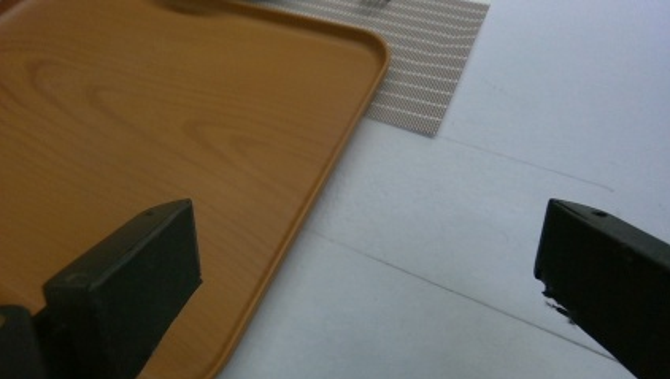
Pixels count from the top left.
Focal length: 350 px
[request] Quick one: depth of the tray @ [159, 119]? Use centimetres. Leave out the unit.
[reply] 24
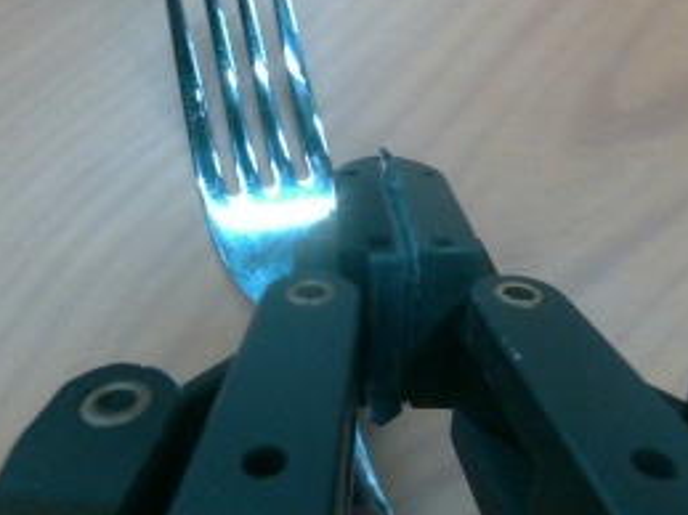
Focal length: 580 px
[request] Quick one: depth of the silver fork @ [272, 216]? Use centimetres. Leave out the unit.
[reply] 10
